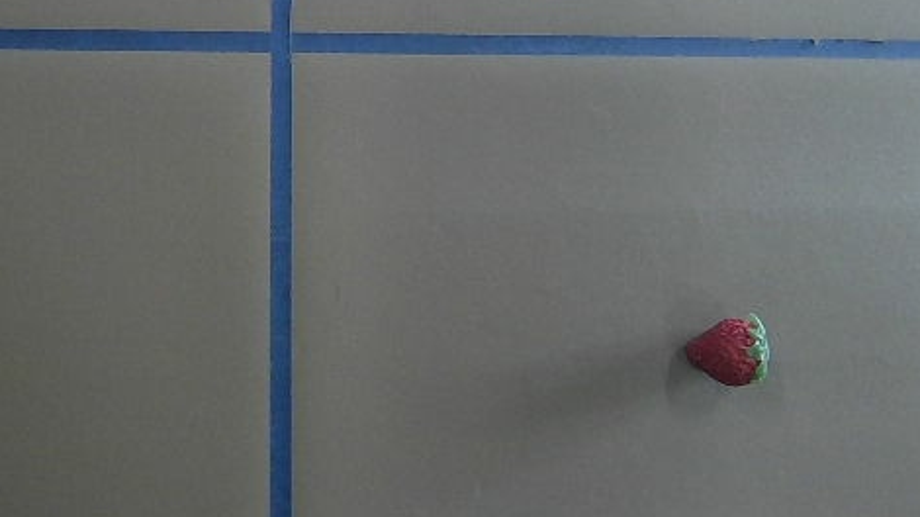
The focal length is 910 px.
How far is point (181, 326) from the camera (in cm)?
42.4
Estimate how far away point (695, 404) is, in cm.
44.3
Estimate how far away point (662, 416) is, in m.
0.441
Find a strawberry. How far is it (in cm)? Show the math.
Position in the image: (733, 351)
Edges: (689, 362), (768, 345)
Size in the image = √((768 − 689)² + (362 − 345)²) = 81 px
Physical size ≈ 3.7 cm
Distance from the camera = focal length × physical size ÷ size in the image = 910 × 3.7 ÷ 81 = 41.6 cm
